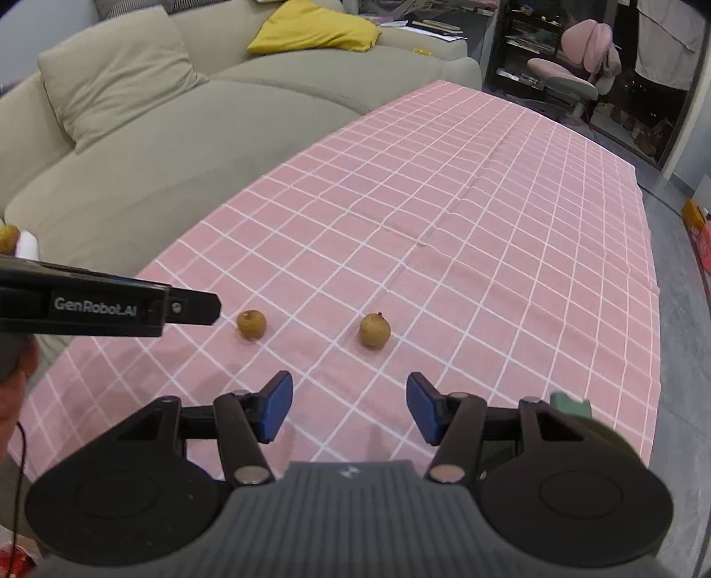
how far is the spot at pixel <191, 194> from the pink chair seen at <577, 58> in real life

Around 2.260 meters

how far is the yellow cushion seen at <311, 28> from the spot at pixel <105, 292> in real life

Around 1.258 meters

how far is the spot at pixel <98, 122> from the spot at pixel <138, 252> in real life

Around 0.521 meters

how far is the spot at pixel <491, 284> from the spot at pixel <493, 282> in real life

Around 0.005 meters

